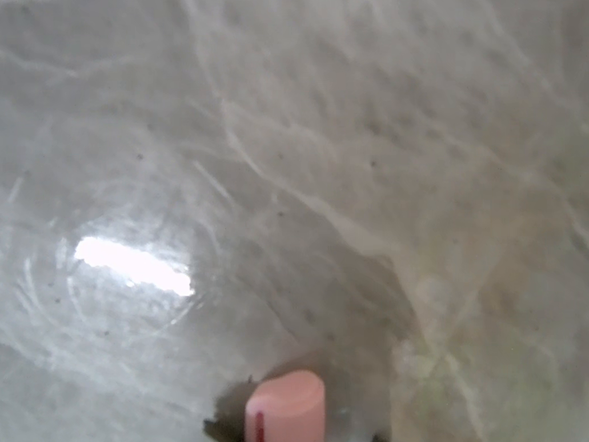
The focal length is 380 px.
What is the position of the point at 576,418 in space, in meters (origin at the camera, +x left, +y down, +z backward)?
(-0.059, 0.039, -0.076)

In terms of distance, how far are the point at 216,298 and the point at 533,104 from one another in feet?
0.191

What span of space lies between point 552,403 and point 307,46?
80mm

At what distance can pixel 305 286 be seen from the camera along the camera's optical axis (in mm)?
67

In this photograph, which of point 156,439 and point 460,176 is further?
point 156,439

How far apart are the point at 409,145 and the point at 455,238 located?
0.056 ft

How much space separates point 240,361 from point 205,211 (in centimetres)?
2.8

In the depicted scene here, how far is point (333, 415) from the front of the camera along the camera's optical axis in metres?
0.077

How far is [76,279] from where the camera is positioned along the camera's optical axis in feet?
0.226

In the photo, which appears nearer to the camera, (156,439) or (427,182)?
(427,182)

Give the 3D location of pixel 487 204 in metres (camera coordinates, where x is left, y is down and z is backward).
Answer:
(-0.032, -0.002, -0.062)

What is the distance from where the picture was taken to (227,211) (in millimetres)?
63

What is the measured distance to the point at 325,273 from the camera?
0.218ft

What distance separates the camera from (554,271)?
65 millimetres

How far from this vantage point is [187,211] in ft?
0.209

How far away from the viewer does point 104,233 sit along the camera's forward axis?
2.58 inches

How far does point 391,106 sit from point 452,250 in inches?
0.99

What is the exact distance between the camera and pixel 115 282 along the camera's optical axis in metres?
0.068

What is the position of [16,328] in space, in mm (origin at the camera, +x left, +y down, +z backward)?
(52, 19, -73)

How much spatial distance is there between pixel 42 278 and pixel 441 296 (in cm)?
7.1
